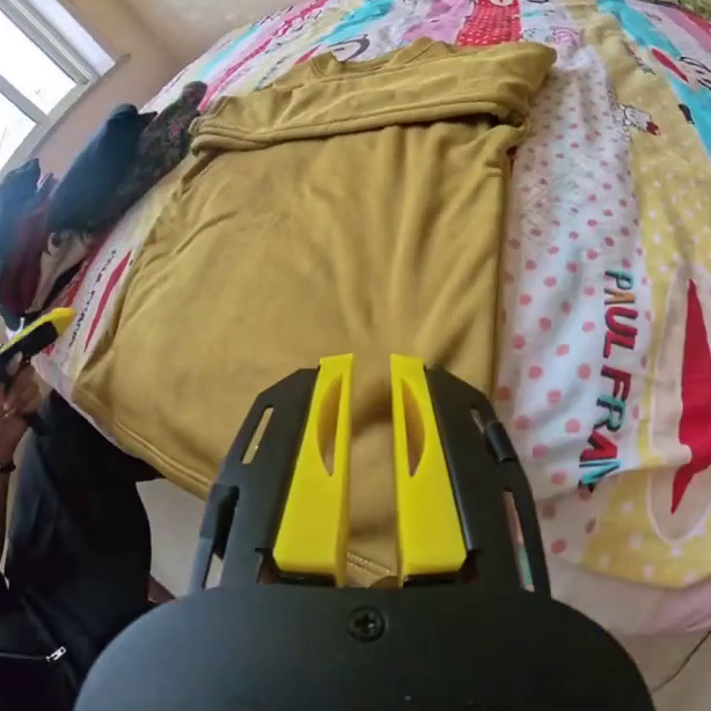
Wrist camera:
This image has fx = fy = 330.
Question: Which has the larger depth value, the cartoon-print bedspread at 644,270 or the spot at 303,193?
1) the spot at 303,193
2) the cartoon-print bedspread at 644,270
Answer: 1

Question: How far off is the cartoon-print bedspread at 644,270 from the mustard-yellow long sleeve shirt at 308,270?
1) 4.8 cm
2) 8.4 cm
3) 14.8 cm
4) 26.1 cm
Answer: 4

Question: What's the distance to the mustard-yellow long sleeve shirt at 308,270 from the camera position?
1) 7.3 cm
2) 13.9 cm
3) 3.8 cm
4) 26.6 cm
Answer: 4

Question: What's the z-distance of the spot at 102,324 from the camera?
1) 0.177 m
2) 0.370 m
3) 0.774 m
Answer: 2

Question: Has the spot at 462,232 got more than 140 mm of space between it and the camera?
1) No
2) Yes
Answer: 2

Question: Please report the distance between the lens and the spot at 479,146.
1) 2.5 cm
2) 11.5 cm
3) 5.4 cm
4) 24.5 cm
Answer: 4

